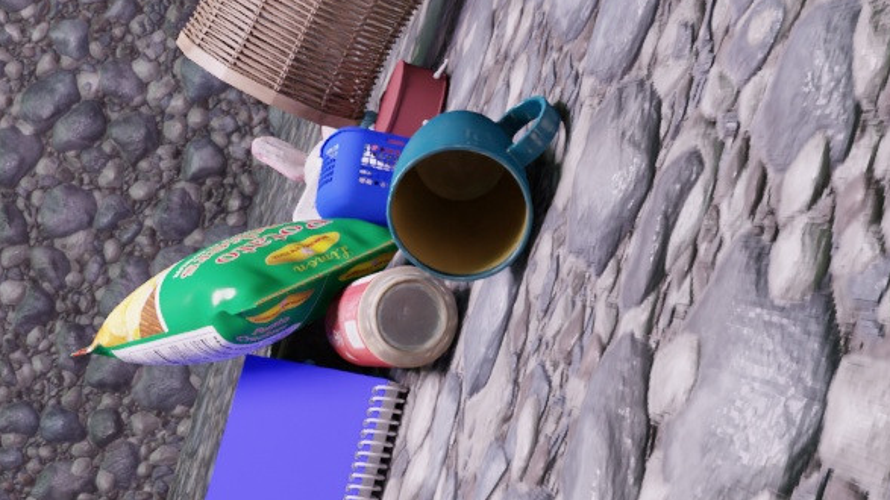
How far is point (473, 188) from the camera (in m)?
0.788
